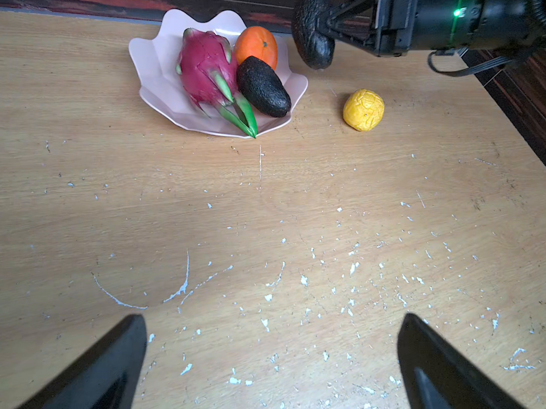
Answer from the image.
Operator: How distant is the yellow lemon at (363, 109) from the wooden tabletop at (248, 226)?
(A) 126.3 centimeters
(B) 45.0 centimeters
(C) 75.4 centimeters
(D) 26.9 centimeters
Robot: (D)
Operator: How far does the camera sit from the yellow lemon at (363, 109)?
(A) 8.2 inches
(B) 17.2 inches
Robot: (B)
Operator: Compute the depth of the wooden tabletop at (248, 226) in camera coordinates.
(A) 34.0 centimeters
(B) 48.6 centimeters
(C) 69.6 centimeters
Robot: (A)
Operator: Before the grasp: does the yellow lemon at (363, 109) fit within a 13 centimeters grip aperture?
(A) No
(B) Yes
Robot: (B)
